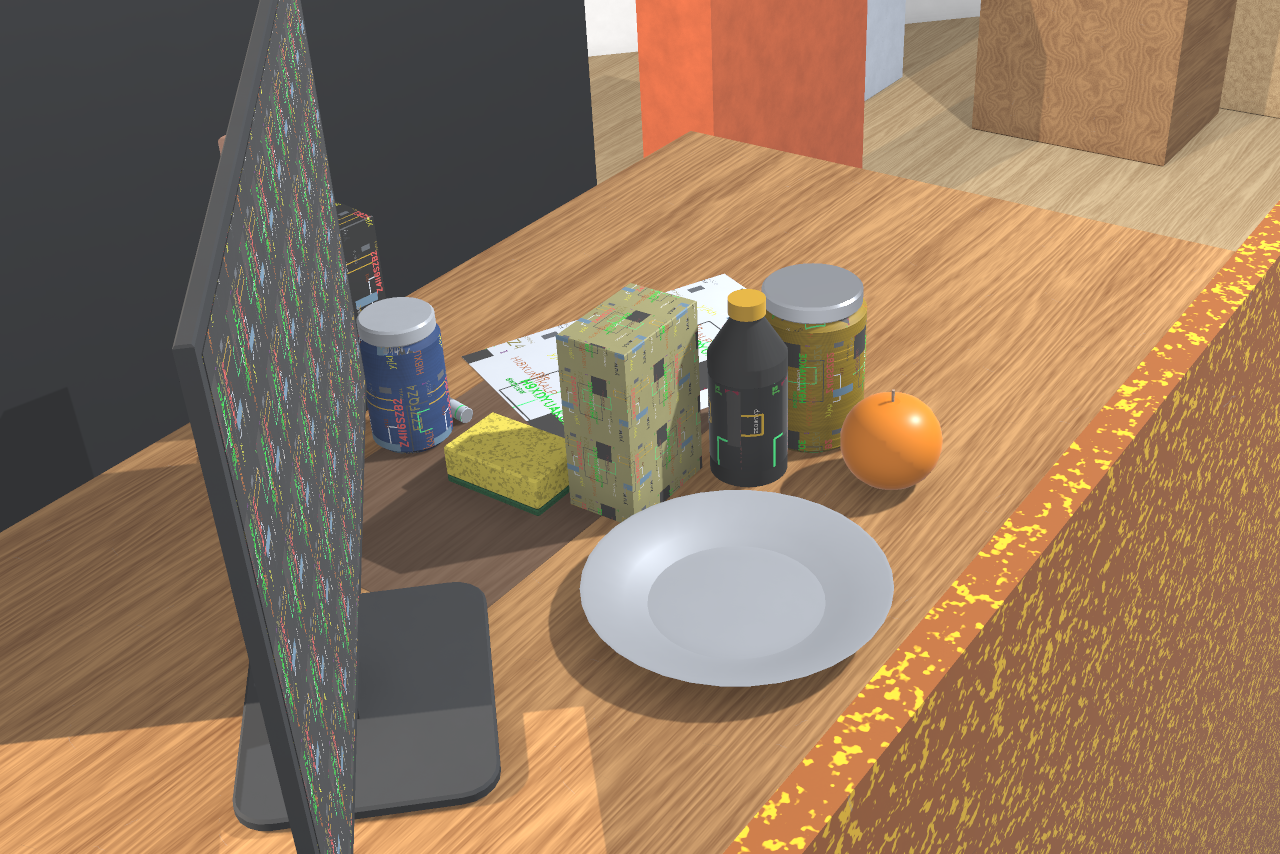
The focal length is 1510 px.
Operator: How far into the scene is the jar at pixel (819,348), counting from the camera?
Robot: around 121.1 cm
Operator: Tell me the depth offset from the spot at pixel (355,534) to the spot at pixel (818,451).
Robot: around 24.2 cm
Operator: What distance separates the monitor at pixel (306,492) from the camera?
Robot: around 80.3 cm
Operator: So how far is the jar at pixel (819,348) from the spot at pixel (198,0)?
Robot: around 69.9 cm
Operator: The box at pixel (631,401) nearer to the lens than the spot at pixel (198,0)? True or false?
Robot: true
Operator: Estimate the distance from the camera to the spot at pixel (847,508).
Robot: around 120.3 cm
Operator: How far away from the viewer does the spot at pixel (875,590) sit?
Robot: around 108.6 cm
